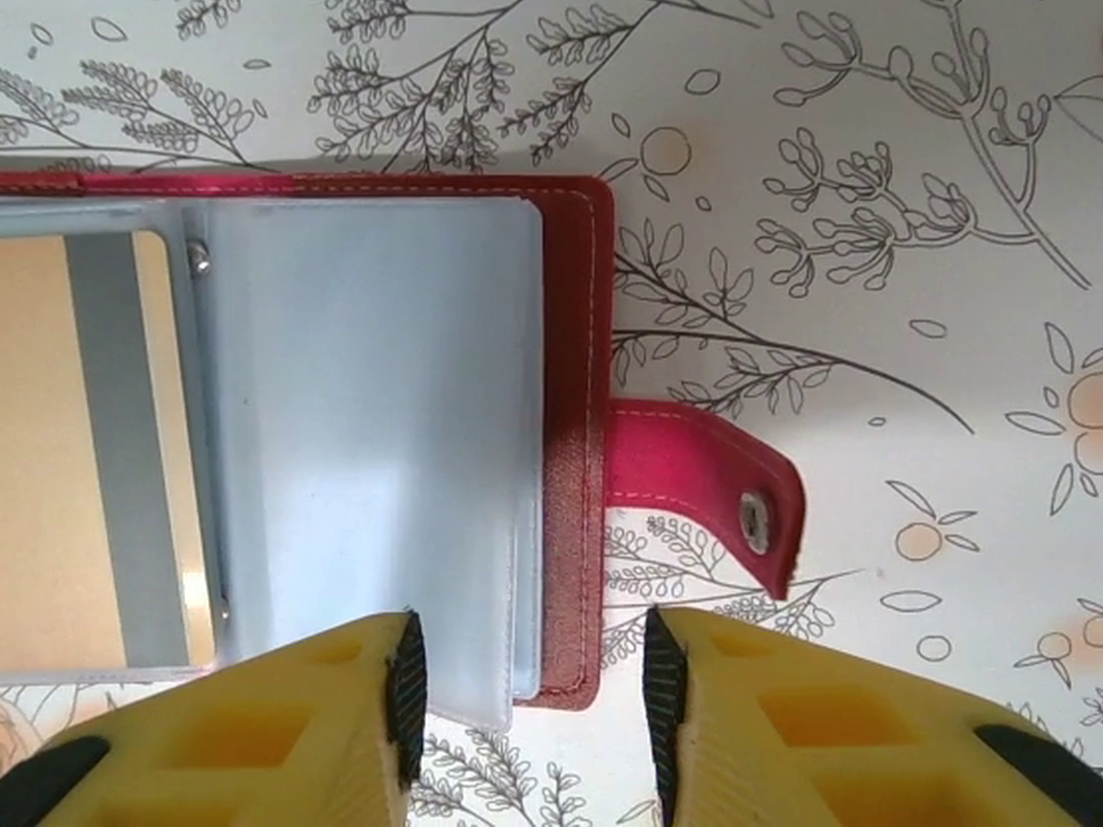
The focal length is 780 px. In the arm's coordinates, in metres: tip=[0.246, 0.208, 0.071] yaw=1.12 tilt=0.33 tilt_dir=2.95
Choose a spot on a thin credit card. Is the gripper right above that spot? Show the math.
Thin credit card: pixel (36, 350)
Going straight down, the gripper lands at: (557, 502)
Offset right in the picture ~ -0.096 m
Offset up in the picture ~ 0.031 m
Picture right, in the arm's axes = (cos(yaw), sin(yaw)) = (cos(1.12), sin(1.12)) = (0.436, 0.900)
Picture up, in the arm's axes = (-sin(yaw), cos(yaw)) = (-0.900, 0.436)
Move = offset right * picture right + offset up * picture up = -0.096 * (0.436, 0.900) + 0.031 * (-0.900, 0.436) = (-0.070, -0.073) m
New position = tip + move = (0.246, 0.208) + (-0.070, -0.073) = (0.176, 0.135) m
Length of the move = sqrt((-0.070)**2 + (-0.073)**2) = 0.101 m
Lined up (within 0.02 m)? 0.101 >= 0.02, so no
